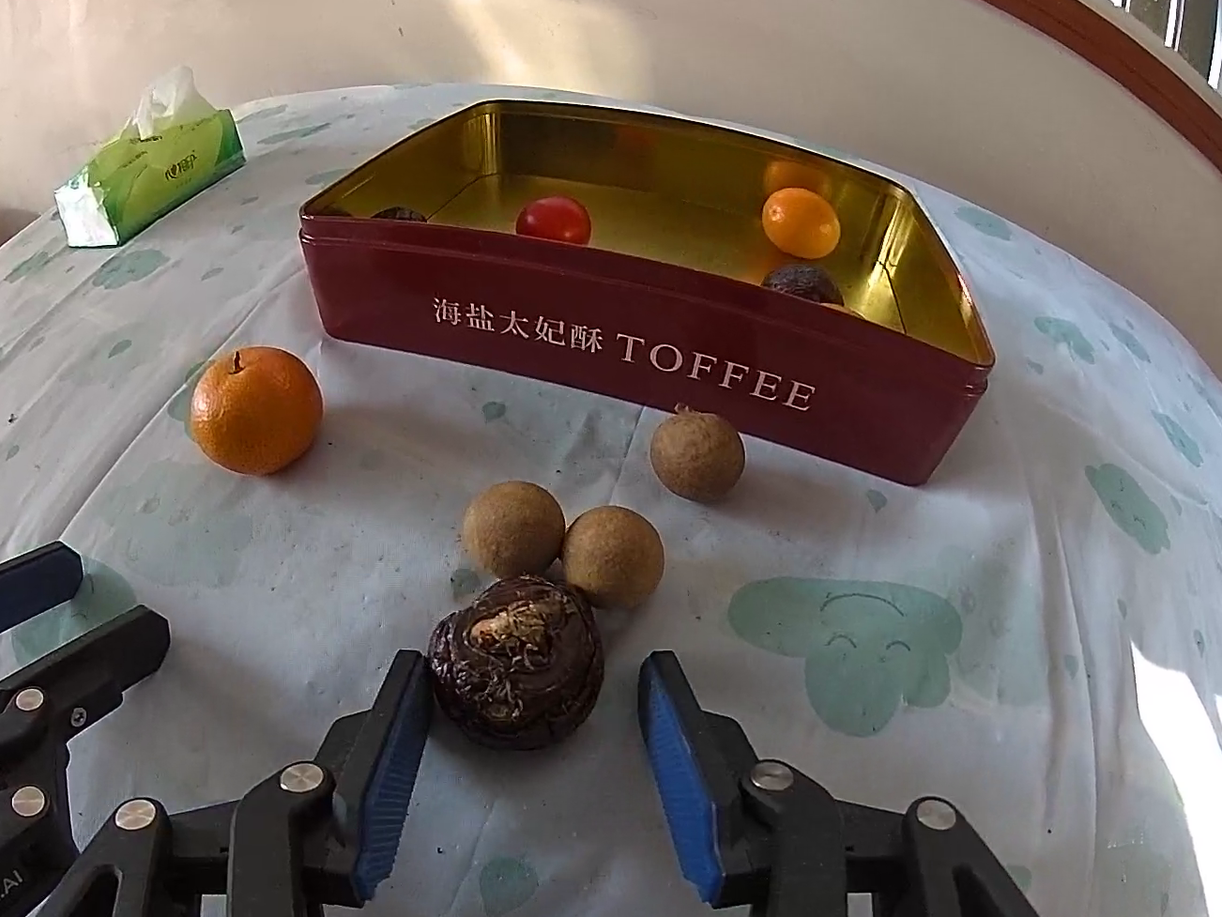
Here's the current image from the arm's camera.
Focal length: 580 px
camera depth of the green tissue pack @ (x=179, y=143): 29 centimetres
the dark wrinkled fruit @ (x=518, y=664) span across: 3 centimetres
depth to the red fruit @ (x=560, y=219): 21 centimetres
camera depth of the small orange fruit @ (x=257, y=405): 14 centimetres
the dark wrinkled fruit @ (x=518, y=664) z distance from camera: 11 centimetres
